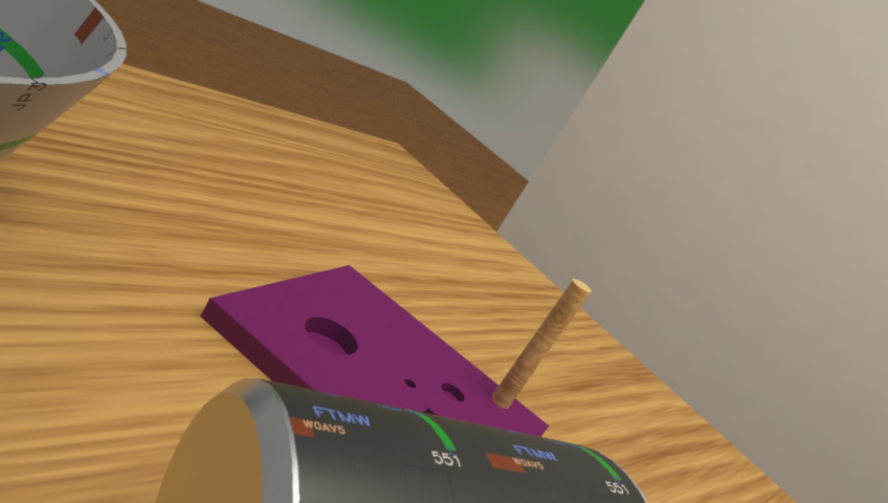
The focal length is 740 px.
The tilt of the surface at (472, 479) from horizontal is 9 deg.
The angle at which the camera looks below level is 19 deg.
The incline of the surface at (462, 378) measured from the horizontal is 0 deg.
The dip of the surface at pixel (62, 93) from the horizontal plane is 67 deg.
